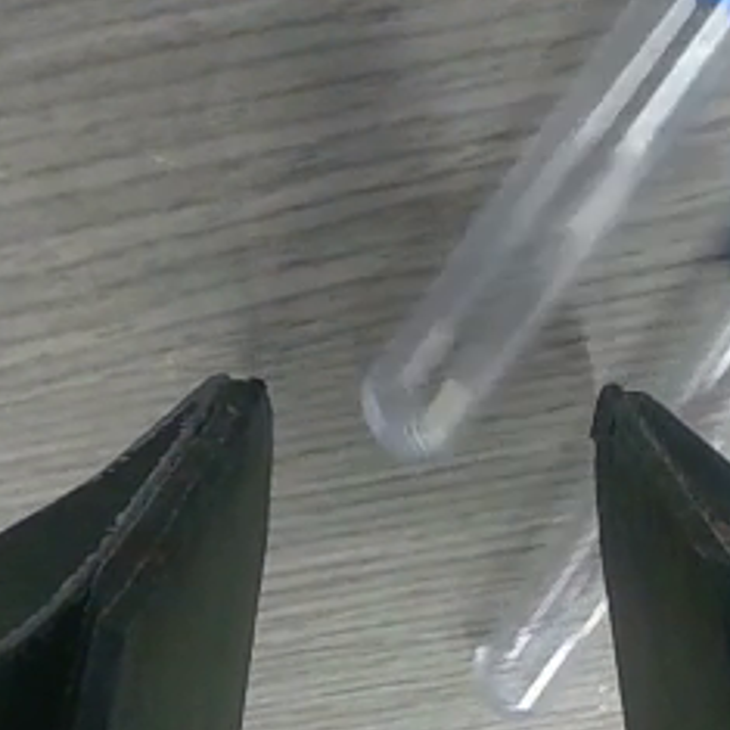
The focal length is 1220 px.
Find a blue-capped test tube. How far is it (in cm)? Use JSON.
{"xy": [650, 76], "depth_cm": 14.7}
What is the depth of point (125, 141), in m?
0.15
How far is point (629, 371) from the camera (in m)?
0.16
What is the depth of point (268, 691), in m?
0.17
